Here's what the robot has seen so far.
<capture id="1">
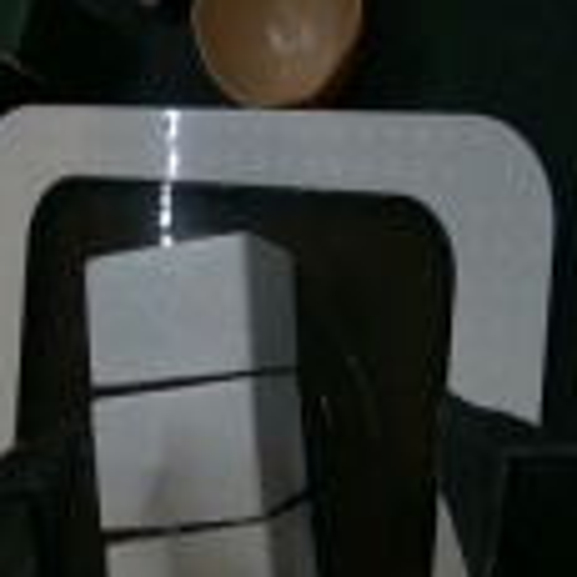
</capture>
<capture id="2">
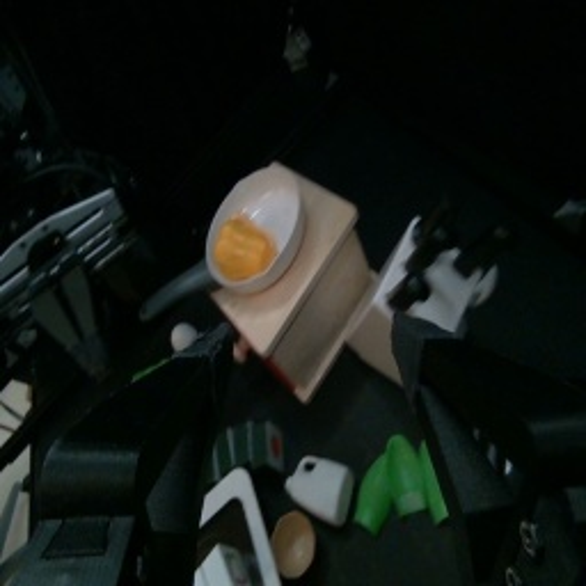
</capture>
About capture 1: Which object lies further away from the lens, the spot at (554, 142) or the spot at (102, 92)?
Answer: The spot at (102, 92).
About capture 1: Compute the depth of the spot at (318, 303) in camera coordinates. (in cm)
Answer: ~18.4 cm.
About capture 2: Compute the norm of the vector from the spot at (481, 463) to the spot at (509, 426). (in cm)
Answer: ~3.5 cm.
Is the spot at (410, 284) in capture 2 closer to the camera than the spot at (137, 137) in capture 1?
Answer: Nope.
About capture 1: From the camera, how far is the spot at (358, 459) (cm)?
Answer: ~17.8 cm.
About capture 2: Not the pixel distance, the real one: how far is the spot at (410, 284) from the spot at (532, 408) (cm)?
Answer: ~16.8 cm.
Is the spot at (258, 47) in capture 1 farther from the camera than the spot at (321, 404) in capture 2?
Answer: Nope.
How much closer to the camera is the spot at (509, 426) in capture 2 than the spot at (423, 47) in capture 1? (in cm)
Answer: 12.5 cm.
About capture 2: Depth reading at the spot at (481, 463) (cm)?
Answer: ~10.8 cm.
